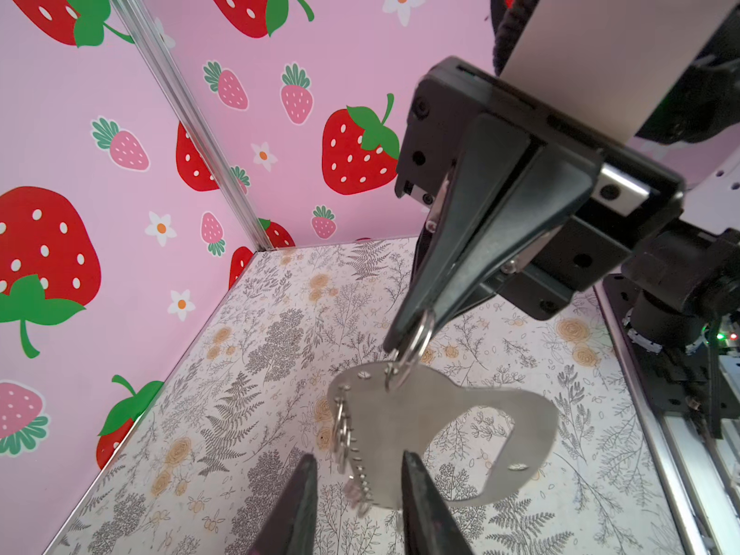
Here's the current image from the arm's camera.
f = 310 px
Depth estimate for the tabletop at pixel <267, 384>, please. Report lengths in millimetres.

500

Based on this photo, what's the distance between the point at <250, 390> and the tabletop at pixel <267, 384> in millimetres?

30

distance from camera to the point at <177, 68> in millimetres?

628

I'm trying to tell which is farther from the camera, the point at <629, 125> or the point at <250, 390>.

point at <250, 390>

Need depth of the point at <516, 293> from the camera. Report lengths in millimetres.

149

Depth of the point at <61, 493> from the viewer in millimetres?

435

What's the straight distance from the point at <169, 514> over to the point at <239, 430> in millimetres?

121

